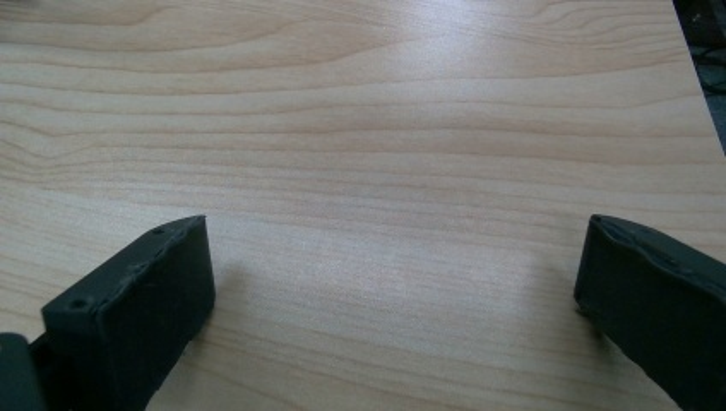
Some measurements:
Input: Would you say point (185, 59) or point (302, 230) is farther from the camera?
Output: point (185, 59)
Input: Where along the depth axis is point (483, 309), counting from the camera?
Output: 10 cm
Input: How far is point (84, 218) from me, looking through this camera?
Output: 11 cm
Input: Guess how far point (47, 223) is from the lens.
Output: 11 cm
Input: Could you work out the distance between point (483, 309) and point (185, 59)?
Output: 13 cm
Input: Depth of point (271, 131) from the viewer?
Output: 12 cm
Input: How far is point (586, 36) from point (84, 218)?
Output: 18 cm
